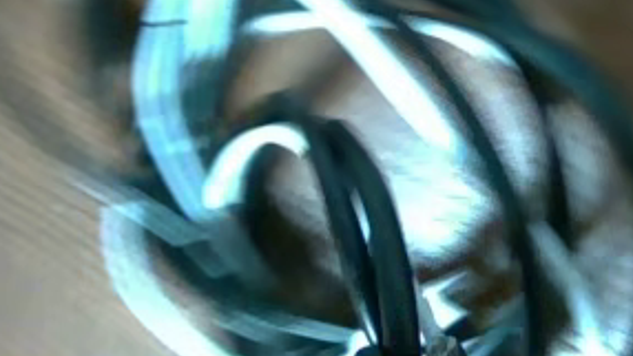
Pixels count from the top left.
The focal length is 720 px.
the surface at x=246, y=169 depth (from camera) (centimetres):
17
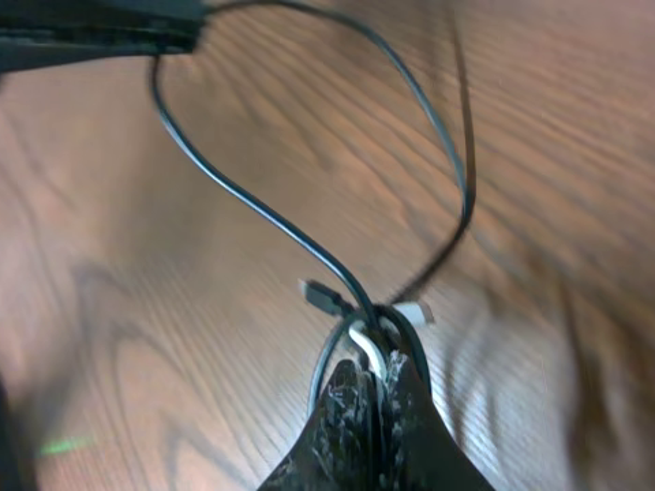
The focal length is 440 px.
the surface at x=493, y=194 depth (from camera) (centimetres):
23
